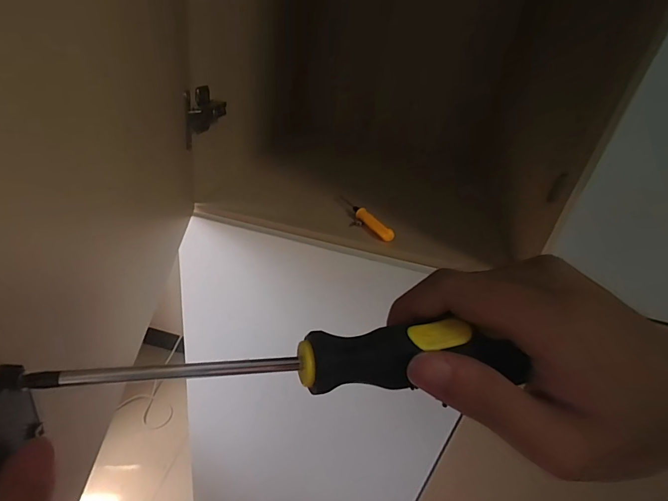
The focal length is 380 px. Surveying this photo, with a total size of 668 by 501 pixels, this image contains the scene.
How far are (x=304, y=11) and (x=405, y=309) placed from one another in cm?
86.1

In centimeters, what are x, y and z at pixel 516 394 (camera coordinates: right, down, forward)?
(6.3, 5.1, 14.2)

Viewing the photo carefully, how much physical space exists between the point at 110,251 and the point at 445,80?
1.888ft

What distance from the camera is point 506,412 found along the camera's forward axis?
0.139 metres

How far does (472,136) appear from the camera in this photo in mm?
599

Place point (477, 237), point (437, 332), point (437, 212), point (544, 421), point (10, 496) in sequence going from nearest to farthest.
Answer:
point (10, 496) < point (544, 421) < point (437, 332) < point (477, 237) < point (437, 212)

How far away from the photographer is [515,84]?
521 millimetres

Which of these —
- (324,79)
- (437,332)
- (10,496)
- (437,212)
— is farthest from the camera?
(324,79)

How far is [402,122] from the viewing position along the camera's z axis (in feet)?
2.431

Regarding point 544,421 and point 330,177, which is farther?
point 330,177

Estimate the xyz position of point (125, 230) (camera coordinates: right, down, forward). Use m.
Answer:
(-0.250, -0.024, 0.430)

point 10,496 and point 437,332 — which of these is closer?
point 10,496

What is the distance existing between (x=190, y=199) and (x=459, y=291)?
1.325ft

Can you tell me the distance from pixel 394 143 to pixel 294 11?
1.276 ft

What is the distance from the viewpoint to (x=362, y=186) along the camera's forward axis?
2.723ft

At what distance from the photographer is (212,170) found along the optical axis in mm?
523

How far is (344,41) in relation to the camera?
2.634 ft

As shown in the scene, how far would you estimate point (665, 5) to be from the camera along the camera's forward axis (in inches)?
12.77

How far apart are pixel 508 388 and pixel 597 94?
0.352 m

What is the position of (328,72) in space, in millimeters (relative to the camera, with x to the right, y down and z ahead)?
(-15, -393, 839)

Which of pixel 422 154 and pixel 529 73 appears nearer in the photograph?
pixel 529 73

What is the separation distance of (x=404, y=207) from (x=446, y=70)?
0.238 metres

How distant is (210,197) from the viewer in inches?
19.62
